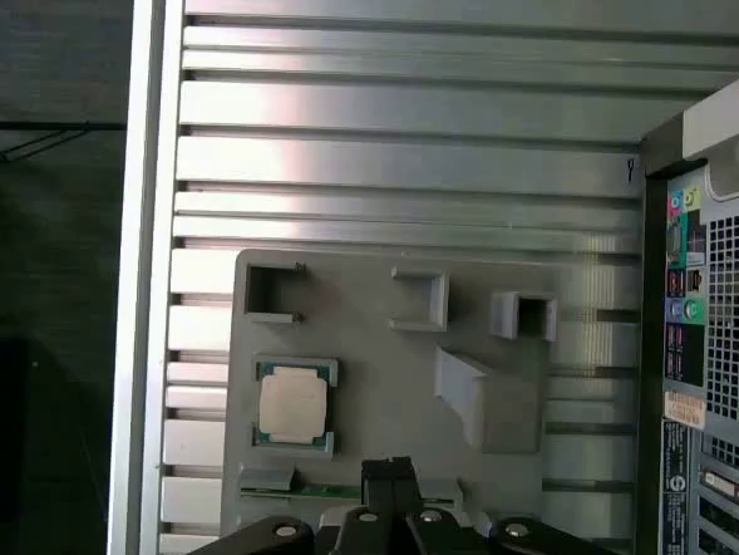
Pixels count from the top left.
Which is farther out, the point at <101, 141> or the point at <377, 471>?
A) the point at <377, 471> B) the point at <101, 141>
B) the point at <101, 141>
Find the distance between the cpu located at <295, 404> and the camera.
A) 27 inches B) 13 inches C) 3 inches D) 6 inches
B) 13 inches
From the camera, how far is the point at <309, 470>?
A) 8 inches B) 5 inches C) 13 inches D) 22 inches
C) 13 inches
distance from camera to the point at <704, 28>?
A) 6 inches B) 14 inches C) 9 inches D) 4 inches
B) 14 inches
